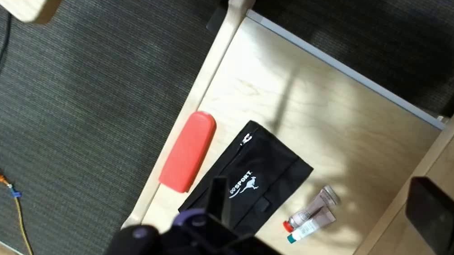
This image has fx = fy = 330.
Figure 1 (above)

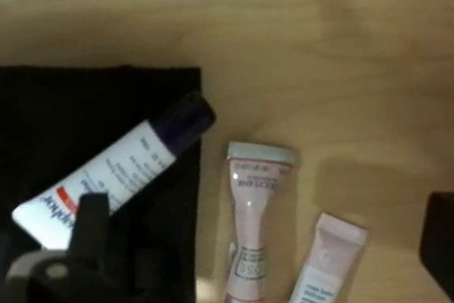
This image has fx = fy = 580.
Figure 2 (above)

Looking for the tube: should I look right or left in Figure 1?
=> right
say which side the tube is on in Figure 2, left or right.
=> left
